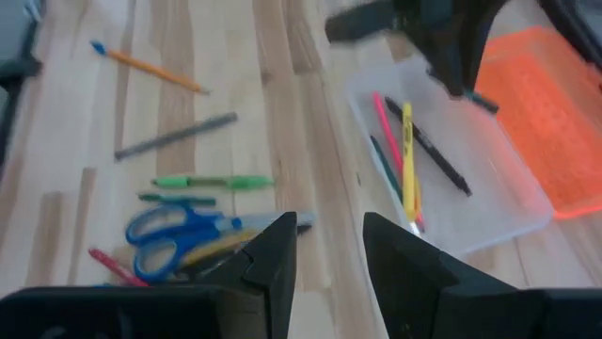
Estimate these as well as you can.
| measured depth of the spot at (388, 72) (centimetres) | 39 |
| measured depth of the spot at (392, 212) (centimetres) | 32 |
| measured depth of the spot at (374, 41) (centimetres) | 41 |
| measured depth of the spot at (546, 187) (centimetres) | 32 |
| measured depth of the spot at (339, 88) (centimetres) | 39 |
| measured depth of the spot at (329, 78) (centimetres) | 39 |
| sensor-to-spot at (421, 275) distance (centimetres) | 6 |
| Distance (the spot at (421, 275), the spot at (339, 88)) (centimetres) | 35 |
